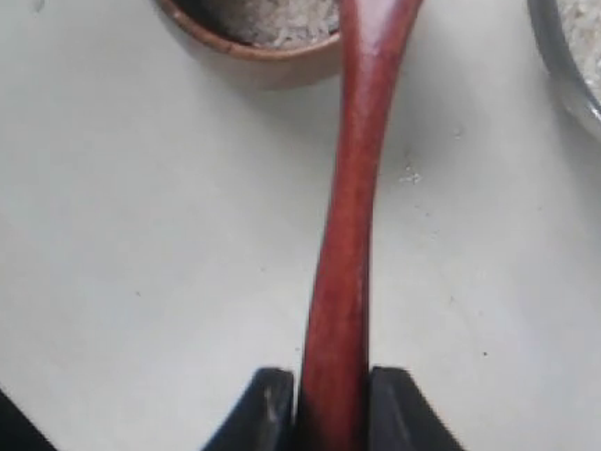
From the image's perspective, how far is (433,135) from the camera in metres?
0.246

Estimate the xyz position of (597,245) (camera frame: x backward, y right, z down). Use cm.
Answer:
(-25.3, 11.1, 0.8)

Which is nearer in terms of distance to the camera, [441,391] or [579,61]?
[579,61]

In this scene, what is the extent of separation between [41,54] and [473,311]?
0.179 m

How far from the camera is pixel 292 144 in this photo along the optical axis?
246 mm

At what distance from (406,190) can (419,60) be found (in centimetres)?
4.6

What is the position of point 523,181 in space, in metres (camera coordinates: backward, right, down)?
(-0.249, 0.082, -0.016)

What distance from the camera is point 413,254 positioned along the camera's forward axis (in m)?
0.252

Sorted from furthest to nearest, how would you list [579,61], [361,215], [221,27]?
[221,27] → [579,61] → [361,215]

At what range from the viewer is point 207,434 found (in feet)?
0.860

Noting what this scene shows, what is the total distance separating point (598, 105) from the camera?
0.590 ft

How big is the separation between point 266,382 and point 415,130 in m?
0.157

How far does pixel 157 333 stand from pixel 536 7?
16.8cm

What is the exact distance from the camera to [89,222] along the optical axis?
0.819 ft

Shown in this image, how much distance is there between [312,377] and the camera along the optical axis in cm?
10.5

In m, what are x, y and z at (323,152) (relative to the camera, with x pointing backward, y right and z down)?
(-0.246, 0.008, -0.026)

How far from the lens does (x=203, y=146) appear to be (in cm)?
24.6

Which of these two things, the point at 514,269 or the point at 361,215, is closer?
the point at 361,215

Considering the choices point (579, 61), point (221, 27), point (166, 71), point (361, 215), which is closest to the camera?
point (361, 215)

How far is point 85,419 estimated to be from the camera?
26.0cm

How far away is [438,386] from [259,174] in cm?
10.6

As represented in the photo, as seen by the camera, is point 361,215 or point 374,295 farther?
point 374,295

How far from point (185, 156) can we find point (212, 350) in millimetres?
72
